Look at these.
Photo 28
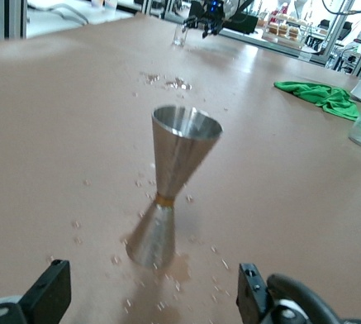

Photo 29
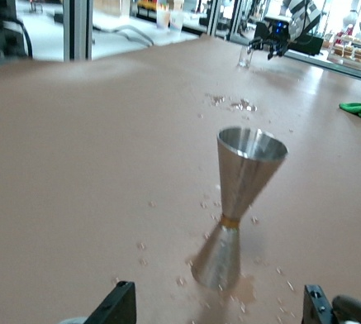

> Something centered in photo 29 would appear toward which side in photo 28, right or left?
Left.
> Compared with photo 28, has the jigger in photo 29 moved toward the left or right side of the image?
Right.
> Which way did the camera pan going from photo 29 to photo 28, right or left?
Right.
